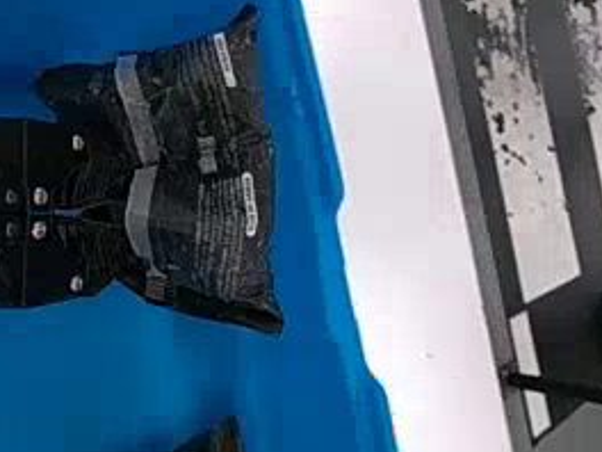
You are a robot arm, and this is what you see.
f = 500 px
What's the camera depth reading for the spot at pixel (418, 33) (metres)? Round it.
0.4

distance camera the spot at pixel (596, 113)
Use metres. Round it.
2.2

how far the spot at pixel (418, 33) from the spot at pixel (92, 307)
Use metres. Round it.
0.3

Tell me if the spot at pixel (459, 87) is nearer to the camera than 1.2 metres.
nope

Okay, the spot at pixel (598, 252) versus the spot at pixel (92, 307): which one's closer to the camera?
spot at pixel (92, 307)

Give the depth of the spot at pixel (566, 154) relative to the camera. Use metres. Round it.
2.0

